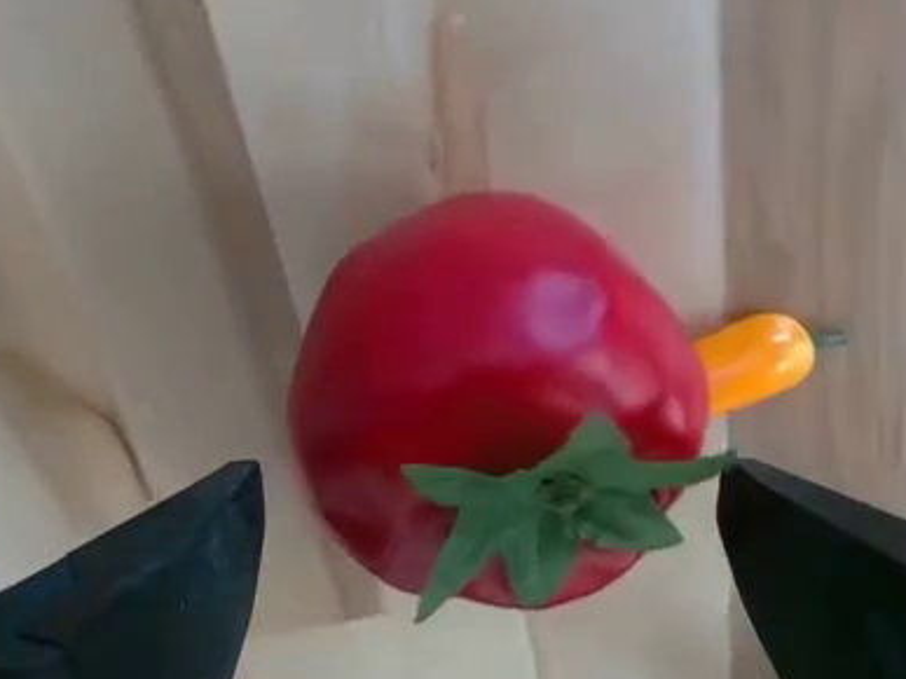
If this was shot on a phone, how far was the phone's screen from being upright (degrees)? 65 degrees
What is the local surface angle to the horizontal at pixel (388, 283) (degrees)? 66 degrees
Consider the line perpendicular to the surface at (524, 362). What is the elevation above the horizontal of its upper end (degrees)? 61 degrees
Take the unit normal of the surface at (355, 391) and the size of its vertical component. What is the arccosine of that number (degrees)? 45 degrees
